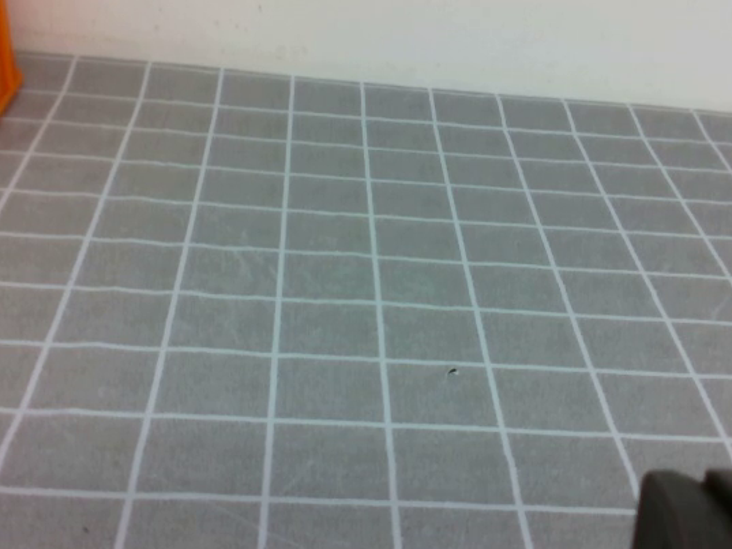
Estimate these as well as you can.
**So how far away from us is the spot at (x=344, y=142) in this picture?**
Maybe 50.7 cm.

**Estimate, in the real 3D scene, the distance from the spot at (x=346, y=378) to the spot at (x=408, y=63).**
They're about 28.8 cm apart.

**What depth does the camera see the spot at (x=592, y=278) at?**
It's about 42.8 cm away.

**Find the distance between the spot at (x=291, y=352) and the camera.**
Somewhere near 36.1 cm.

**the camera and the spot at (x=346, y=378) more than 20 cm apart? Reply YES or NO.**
YES

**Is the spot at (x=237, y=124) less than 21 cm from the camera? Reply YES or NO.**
NO

